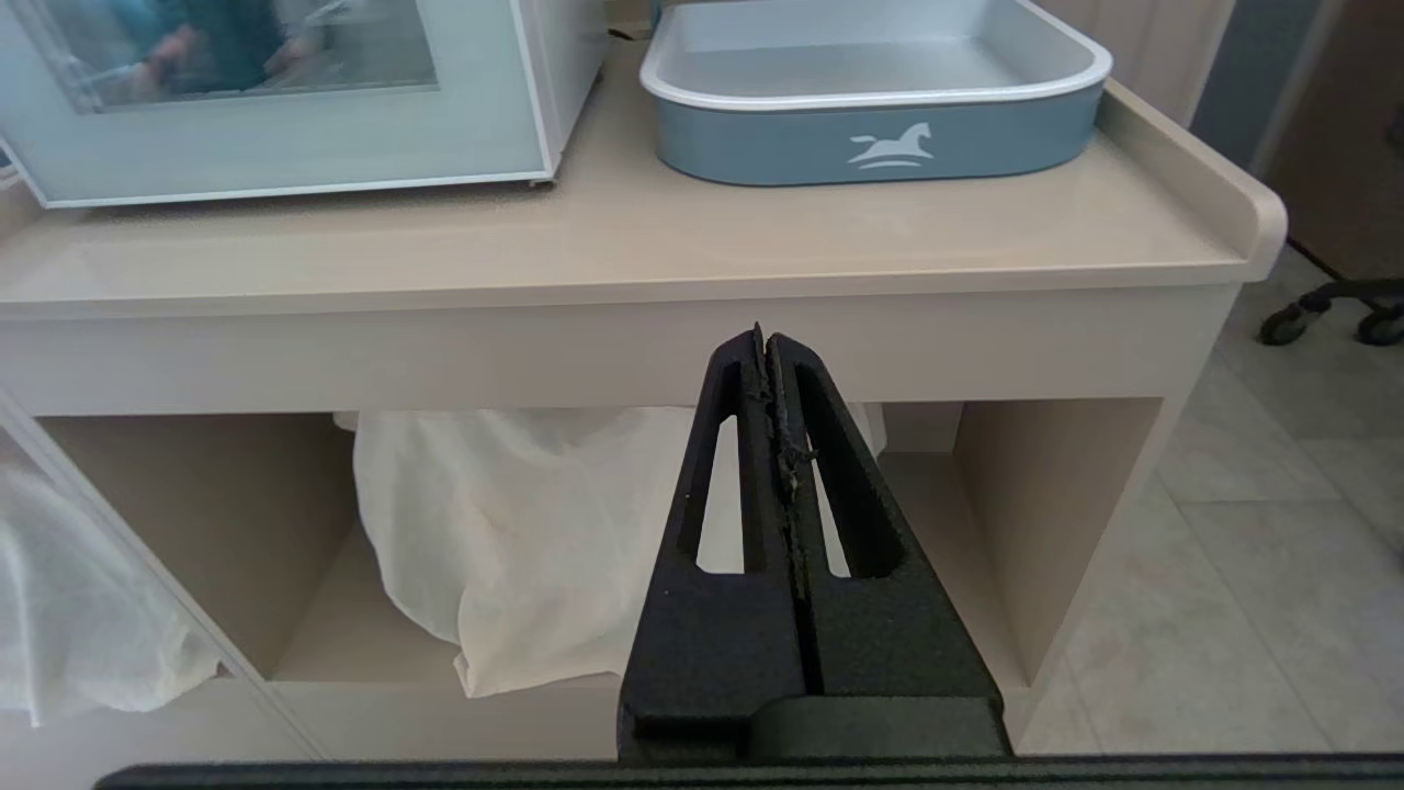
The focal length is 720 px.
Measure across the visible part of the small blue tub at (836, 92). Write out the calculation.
Real size ≈ 30.6 cm
Edges: (650, 92), (1101, 92)
Size in pixels = 1101 - 650 = 451 px
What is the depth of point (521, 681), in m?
0.740
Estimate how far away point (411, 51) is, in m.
0.451
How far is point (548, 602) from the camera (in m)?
0.735
